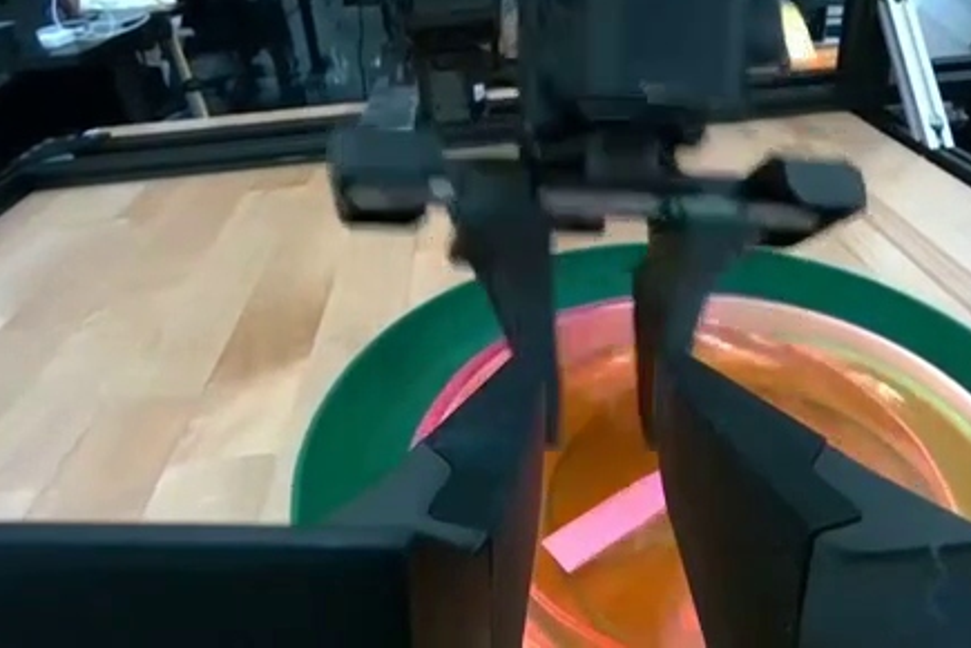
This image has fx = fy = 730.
Is the green plate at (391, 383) beyond where the jaws end up after a 0.09 m advance along their pointing direction? True or false? -> True
How far must the arm move sideways so the gripper is aligned with the green plate? Answer in a sentence. -> Relative to the jaws, the side-to-side position of the green plate is 0.064 m to the left.
From the camera's perspective on the wrist, up or down to point at the green plate? Answer in a sentence. -> In the wrist camera image, pointing straight at the green plate requires the gripper to move down.
